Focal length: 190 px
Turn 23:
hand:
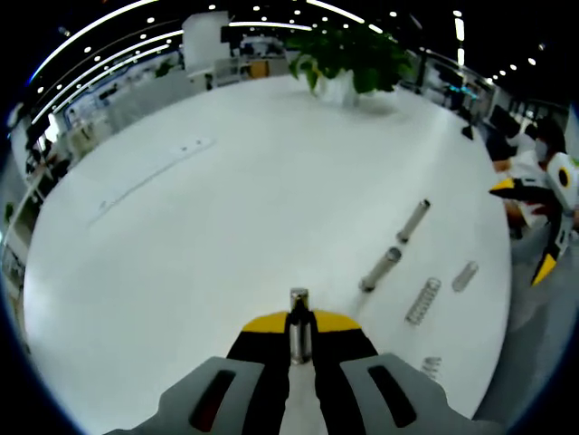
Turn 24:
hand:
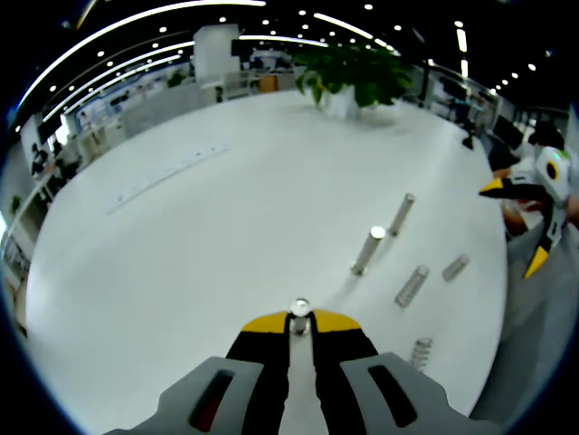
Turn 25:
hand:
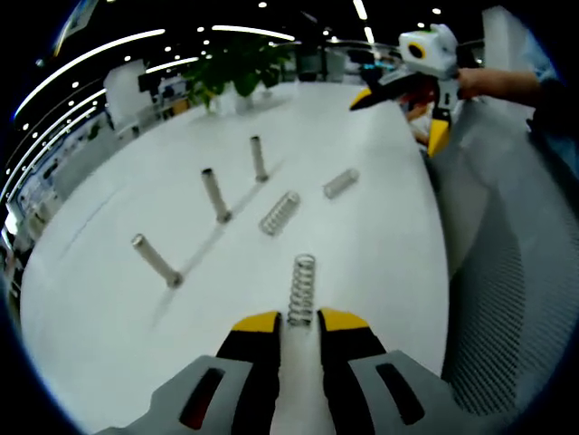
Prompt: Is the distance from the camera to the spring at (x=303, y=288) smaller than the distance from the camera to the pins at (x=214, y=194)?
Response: yes

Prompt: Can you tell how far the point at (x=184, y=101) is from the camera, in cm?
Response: 261.3 cm

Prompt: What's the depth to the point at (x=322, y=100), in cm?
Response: 64.4 cm

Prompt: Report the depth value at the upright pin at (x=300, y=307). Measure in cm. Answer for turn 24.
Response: 9.8 cm

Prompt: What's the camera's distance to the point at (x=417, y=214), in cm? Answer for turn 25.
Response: 18.0 cm

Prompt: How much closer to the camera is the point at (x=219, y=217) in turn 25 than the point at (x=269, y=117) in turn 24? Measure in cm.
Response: 35.7 cm

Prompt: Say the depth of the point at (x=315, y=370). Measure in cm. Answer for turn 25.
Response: 9.3 cm

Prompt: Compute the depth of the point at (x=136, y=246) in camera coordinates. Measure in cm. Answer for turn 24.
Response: 19.2 cm

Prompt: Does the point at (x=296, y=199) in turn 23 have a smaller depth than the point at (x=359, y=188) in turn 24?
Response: yes

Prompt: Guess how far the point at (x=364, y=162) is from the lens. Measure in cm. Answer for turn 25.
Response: 26.0 cm

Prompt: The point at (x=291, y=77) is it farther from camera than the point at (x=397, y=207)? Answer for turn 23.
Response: yes

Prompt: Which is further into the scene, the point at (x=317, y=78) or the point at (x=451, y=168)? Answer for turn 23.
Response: the point at (x=317, y=78)

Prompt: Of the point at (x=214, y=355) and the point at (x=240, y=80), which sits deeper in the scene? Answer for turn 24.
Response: the point at (x=240, y=80)

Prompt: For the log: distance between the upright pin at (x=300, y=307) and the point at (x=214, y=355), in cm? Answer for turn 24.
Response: 9.8 cm

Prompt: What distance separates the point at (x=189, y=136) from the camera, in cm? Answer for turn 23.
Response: 35.2 cm

